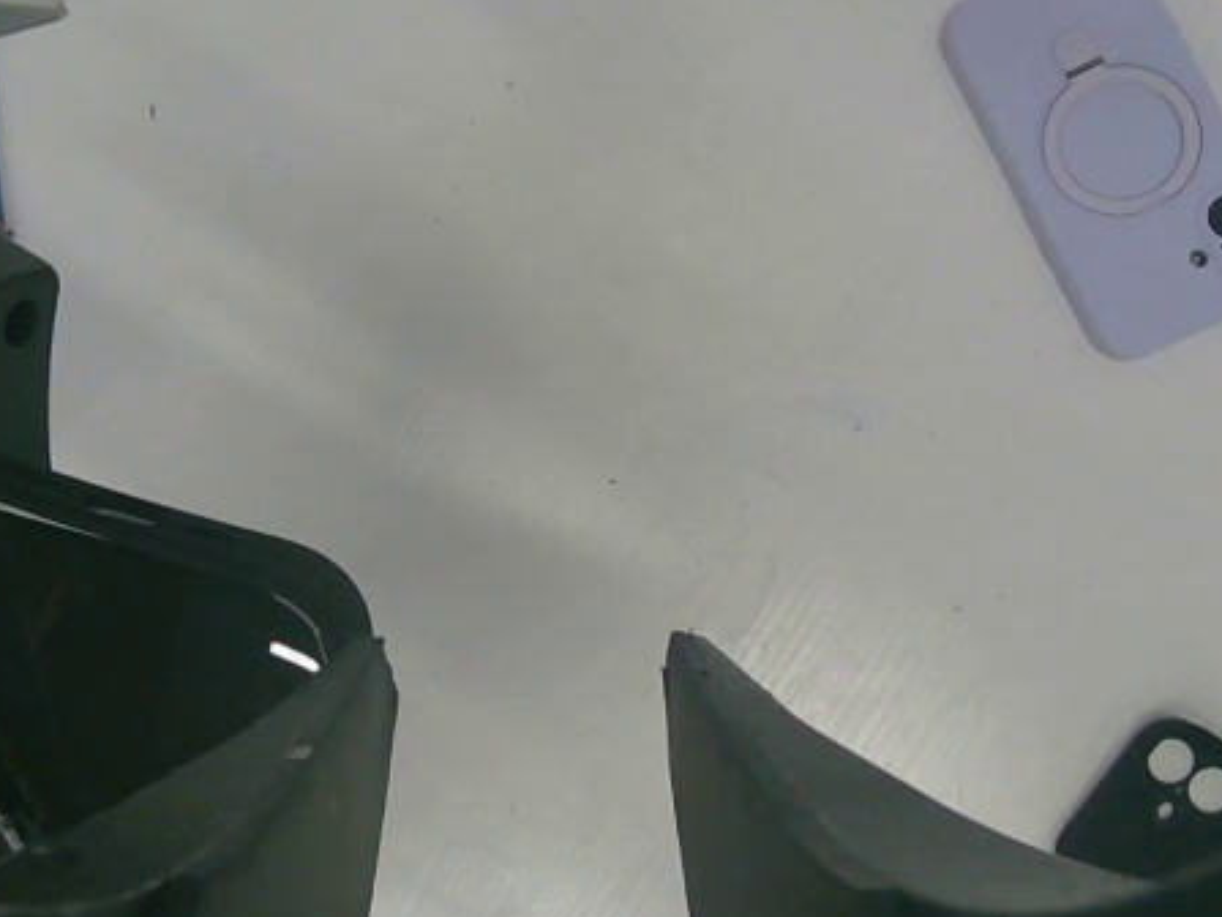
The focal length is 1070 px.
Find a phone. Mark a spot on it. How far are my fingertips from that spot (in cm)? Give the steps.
Where the fingertips would meet: at (525, 659), depth ≈ 14.9 cm
Phone: at (1146, 206), depth ≈ 39.1 cm
Ahead = object depth - fingertip depth = 39.1 - 14.9 = 24.2 cm
Right of the fingertips ≈ 22.8 cm
Down from the fingertips ≈ -13.9 cm
Distance = √(ahead² + right² + down²) = √(24.2² + 22.8² + (-13.9)²) = 36.0 cm
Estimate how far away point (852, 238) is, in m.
0.409
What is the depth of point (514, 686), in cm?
41.6
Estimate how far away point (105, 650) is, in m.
0.155
